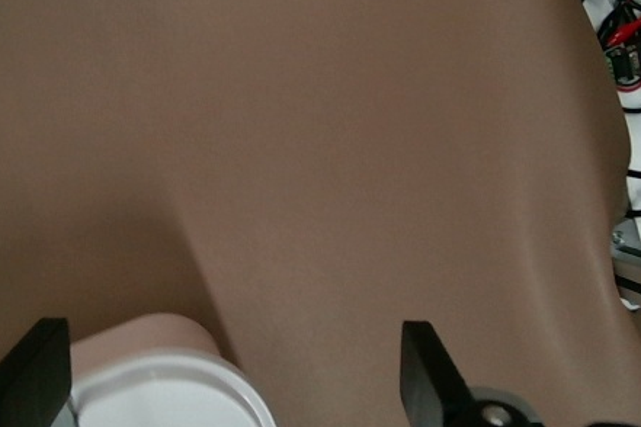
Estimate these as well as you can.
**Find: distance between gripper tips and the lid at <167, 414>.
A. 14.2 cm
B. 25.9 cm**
A.

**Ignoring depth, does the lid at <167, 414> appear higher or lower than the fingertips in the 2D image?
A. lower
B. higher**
A.

